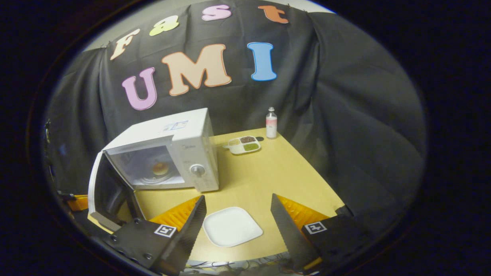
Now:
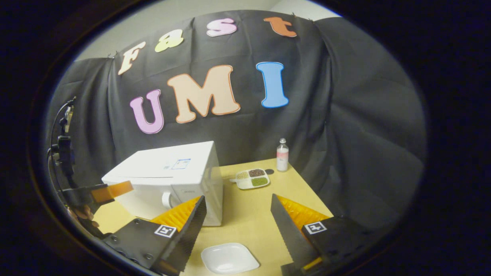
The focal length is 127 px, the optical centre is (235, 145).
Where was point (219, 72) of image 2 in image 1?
[212, 50]
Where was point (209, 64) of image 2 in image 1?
[203, 43]
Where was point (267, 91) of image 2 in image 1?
[257, 67]
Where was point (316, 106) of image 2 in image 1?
[303, 82]
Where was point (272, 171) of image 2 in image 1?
[262, 138]
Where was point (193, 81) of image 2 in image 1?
[187, 58]
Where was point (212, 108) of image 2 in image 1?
[204, 80]
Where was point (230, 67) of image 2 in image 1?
[223, 46]
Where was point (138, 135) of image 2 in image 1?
[130, 114]
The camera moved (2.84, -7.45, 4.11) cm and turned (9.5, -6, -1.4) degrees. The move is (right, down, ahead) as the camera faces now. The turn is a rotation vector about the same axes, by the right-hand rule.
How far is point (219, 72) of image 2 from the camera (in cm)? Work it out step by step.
In image 1: (212, 50)
Lens distortion: too large to triangulate
Depth by eye ≈ 57.0 cm
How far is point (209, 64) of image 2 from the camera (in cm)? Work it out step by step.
In image 1: (203, 43)
Lens distortion: too large to triangulate
Depth by eye ≈ 55.3 cm
